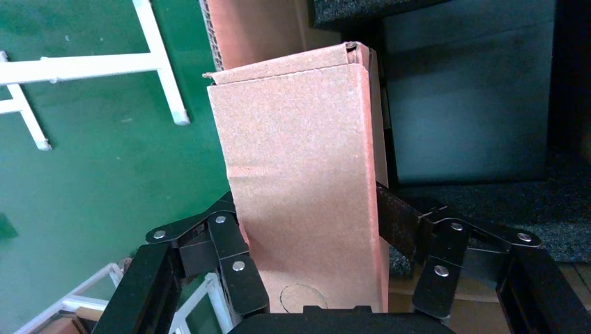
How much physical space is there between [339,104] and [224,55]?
94 millimetres

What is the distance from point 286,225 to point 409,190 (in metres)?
0.321

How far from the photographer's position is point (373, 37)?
1.128ft

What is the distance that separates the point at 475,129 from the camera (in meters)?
0.349

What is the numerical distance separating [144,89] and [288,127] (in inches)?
62.40

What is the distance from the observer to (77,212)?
199.9cm

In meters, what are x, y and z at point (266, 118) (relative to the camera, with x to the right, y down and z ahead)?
(-0.011, -0.019, 0.113)

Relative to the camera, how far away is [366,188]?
11.3cm

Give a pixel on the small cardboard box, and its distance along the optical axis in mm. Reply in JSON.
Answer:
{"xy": [300, 174], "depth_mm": 117}

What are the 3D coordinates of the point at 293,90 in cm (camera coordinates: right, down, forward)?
(-0.1, -2.8, 10.7)

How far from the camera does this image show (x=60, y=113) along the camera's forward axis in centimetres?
170.8

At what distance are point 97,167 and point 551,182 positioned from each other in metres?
2.061

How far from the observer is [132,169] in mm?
1712

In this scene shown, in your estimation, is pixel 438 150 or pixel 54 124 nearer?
pixel 438 150

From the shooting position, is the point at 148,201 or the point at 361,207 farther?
the point at 148,201

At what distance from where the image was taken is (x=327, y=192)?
117 millimetres

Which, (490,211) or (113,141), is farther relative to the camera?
(113,141)

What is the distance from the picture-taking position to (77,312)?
1.400 metres
